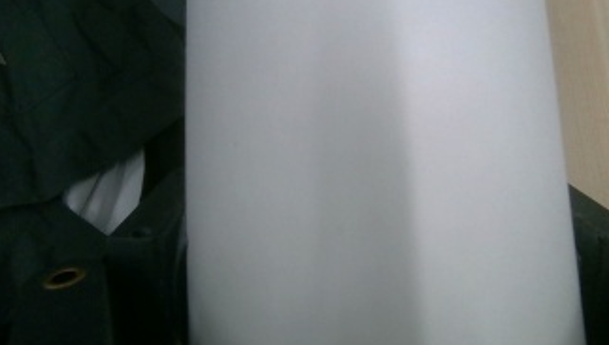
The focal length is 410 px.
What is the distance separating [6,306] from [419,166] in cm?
25.1

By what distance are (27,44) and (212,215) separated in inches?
11.18

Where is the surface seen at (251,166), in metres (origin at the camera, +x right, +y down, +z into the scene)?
(-0.008, -0.001, 0.061)

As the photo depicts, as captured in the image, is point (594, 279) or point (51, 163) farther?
point (51, 163)

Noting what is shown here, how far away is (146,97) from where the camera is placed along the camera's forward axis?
0.278 metres

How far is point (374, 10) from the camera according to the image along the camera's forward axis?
0.189 feet

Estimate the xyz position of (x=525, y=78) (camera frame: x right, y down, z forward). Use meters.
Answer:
(0.035, -0.015, 0.064)

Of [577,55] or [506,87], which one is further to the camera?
[577,55]

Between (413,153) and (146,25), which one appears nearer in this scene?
(413,153)

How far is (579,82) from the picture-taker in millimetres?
191

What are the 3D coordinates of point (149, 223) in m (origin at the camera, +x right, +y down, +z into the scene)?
(-0.026, 0.009, 0.071)

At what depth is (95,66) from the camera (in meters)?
0.280

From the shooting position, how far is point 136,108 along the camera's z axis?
276 mm

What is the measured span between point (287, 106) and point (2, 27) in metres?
0.302

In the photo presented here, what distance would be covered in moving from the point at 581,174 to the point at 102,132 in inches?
10.75

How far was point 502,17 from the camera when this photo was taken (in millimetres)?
62

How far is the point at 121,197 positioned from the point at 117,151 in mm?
29

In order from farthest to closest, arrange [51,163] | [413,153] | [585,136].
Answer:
1. [51,163]
2. [585,136]
3. [413,153]

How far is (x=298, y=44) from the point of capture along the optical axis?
5.9 cm

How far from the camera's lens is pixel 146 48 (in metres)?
0.288

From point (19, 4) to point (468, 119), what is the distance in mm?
332

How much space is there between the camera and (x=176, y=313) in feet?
0.232

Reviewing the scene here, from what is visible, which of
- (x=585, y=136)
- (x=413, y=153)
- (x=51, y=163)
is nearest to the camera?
(x=413, y=153)
